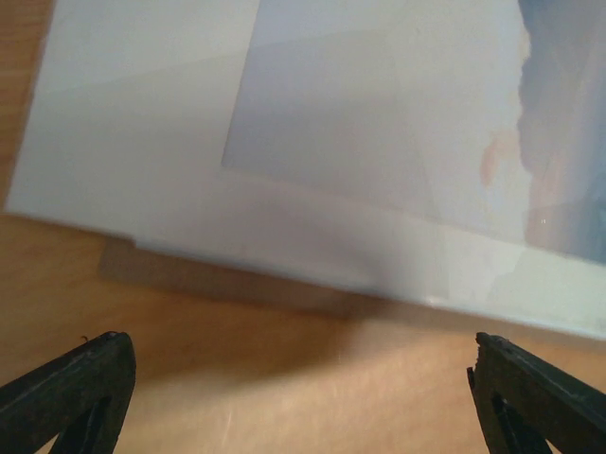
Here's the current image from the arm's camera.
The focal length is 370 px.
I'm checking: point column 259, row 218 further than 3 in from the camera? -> yes
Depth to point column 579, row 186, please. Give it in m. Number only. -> 0.136
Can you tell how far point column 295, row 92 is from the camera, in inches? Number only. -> 4.4
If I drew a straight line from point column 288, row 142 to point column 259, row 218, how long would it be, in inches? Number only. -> 1.0
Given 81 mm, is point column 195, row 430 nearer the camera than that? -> no
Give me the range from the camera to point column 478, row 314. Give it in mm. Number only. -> 129
